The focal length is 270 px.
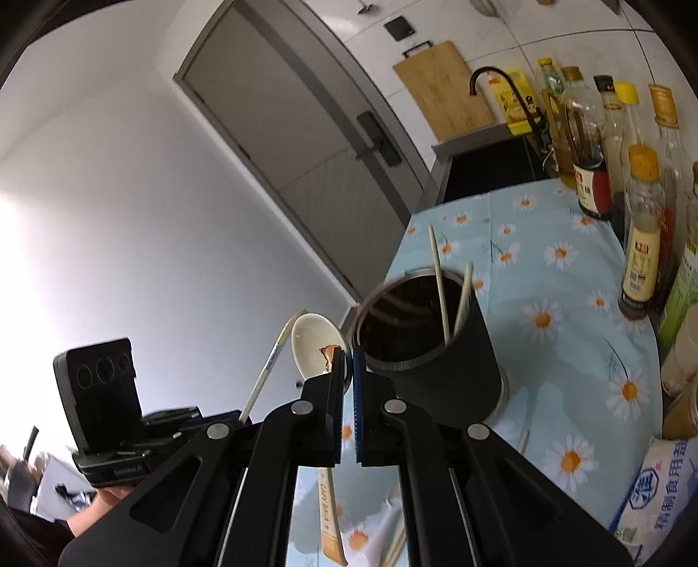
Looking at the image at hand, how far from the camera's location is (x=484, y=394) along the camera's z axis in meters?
0.216

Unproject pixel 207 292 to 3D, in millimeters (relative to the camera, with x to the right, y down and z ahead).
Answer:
(-729, 15, 1273)

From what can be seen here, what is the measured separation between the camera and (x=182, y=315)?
1.157 metres

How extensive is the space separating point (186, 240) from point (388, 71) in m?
1.236

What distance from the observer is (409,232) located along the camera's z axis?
0.642 metres

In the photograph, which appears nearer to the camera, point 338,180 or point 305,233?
point 338,180

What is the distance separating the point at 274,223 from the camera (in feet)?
5.354

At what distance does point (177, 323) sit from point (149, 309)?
16.6 centimetres

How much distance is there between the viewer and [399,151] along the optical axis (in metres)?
1.055

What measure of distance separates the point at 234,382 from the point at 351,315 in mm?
1018

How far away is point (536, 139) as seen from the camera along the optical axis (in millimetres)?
599

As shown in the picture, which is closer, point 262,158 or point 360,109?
point 360,109

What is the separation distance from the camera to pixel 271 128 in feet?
3.878

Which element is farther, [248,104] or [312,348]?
[248,104]

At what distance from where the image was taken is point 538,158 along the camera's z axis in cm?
54.6

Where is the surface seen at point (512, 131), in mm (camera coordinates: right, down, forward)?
(601, -570, 702)

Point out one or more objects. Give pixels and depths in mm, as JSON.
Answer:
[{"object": "white ceramic spoon", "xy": [312, 344], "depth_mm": 145}]

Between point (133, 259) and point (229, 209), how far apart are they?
635 mm
